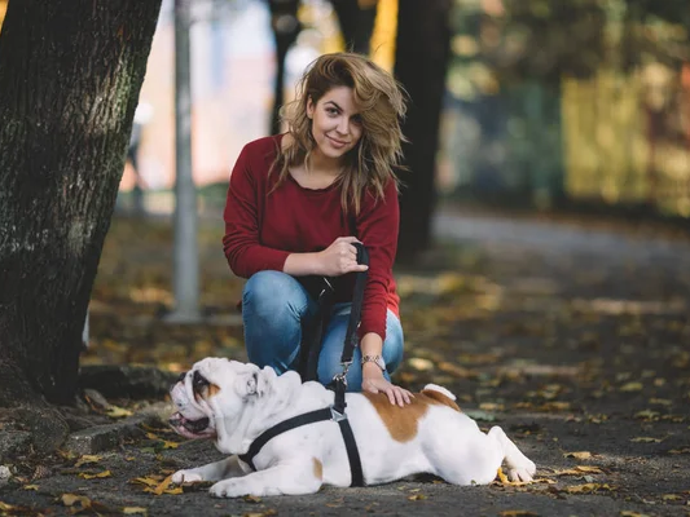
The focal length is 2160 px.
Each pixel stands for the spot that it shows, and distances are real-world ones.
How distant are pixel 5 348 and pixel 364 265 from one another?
182 cm

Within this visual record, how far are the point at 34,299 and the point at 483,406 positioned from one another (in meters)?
3.34

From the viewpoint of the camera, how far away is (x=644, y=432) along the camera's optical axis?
1093cm

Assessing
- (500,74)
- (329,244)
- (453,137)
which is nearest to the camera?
(329,244)

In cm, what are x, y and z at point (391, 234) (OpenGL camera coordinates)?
(20, 10, -936)

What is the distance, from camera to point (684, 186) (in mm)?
41333

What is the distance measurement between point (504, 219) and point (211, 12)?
8.14 m

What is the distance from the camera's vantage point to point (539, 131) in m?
59.8

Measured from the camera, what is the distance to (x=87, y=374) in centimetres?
1151

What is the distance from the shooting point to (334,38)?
6095 cm

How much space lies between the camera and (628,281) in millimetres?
25587

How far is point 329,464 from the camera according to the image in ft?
26.3

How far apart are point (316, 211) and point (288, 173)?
21 cm

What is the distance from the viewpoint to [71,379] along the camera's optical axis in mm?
10389

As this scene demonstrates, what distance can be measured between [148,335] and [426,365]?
2711mm

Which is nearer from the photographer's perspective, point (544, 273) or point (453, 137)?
point (544, 273)

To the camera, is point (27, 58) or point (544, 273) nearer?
point (27, 58)

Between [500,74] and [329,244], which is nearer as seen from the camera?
[329,244]

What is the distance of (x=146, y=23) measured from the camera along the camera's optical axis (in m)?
10.0

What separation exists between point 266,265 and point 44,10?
1550mm

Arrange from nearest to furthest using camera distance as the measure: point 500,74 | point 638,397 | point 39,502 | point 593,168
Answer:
point 39,502, point 638,397, point 593,168, point 500,74

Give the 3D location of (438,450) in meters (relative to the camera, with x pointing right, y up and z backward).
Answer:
(0.36, -0.74, -8.28)

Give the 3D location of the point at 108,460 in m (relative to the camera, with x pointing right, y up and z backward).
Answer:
(-1.01, -0.86, -9.21)
